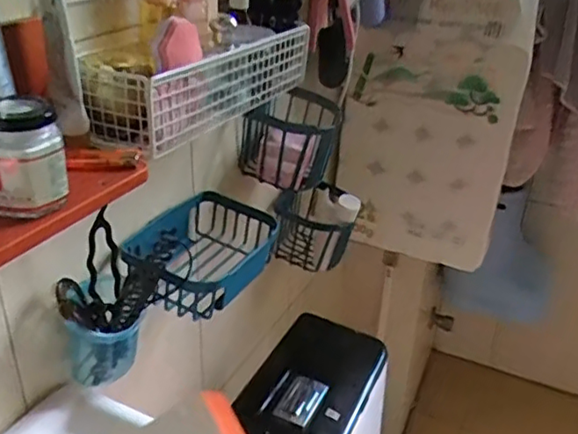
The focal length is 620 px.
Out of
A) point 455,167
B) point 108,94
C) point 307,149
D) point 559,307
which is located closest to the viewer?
point 108,94

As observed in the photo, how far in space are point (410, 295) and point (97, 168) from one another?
1290 millimetres

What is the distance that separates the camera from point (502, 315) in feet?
5.100

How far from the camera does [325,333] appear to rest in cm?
96.8

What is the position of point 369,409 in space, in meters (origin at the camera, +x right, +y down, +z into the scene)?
(0.135, 0.323, 1.037)

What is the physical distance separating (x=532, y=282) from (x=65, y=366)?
1.209 m

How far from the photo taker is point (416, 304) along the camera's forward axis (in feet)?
5.422

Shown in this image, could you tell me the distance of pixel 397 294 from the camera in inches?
64.74

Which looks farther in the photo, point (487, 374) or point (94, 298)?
point (487, 374)

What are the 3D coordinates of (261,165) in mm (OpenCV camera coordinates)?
(-38, -71, 850)

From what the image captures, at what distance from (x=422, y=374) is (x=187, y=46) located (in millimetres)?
1430

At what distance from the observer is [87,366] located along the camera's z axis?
60.9 centimetres

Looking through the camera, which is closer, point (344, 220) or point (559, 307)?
point (344, 220)

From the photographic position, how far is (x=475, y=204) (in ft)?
3.688

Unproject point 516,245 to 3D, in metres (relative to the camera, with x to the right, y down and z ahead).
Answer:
(0.547, 0.068, 1.484)

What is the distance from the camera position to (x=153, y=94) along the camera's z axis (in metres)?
0.503

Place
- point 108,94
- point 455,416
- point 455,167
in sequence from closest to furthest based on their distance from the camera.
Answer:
1. point 108,94
2. point 455,167
3. point 455,416

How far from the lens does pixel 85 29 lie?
21.56 inches

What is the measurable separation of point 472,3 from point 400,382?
3.547 ft

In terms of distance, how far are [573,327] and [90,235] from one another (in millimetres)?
1364

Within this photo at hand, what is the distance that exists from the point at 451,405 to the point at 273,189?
112.3 cm

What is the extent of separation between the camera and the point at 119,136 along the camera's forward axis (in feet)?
1.739

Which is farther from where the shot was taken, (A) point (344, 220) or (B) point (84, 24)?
(A) point (344, 220)
